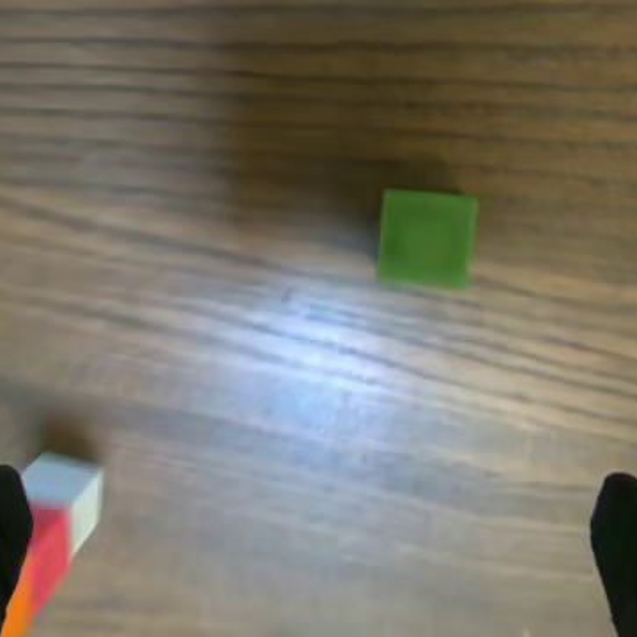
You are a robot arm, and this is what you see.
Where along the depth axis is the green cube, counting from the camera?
16.7 centimetres.

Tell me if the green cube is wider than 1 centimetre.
Yes.

